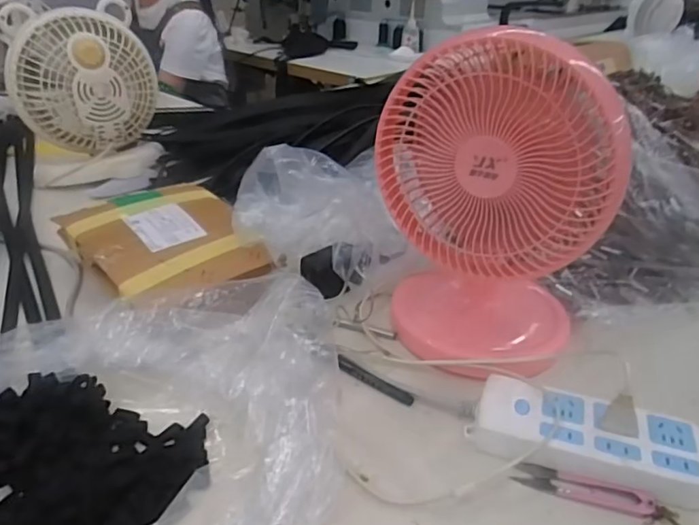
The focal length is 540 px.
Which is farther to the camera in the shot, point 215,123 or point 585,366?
point 215,123

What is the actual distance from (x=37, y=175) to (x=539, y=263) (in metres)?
0.821

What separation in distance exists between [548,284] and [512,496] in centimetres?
30.9

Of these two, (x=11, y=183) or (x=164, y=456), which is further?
(x=11, y=183)

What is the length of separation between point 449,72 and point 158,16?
146.0 cm

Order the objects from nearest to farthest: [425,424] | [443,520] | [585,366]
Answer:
[443,520] < [425,424] < [585,366]

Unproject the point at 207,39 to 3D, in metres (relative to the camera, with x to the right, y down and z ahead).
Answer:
(-0.433, -0.678, 1.655)

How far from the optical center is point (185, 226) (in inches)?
26.03

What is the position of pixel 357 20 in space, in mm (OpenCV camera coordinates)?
(36, -1028, 2306)

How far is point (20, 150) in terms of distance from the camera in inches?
40.05

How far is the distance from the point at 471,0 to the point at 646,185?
5.873 ft

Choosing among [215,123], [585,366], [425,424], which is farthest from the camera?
[215,123]

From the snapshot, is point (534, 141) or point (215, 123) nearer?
point (534, 141)

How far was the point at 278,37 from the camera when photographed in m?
2.347

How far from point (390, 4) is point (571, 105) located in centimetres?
200.7

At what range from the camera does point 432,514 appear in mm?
410

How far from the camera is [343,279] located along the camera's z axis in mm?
642

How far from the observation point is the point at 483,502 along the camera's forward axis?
0.420 meters

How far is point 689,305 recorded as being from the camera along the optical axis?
658 mm

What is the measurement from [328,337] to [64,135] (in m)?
0.636

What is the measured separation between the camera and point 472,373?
528mm

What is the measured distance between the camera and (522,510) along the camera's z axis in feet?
1.362

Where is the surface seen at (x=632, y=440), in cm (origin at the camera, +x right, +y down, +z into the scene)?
(22.7, 14.3, 43.7)
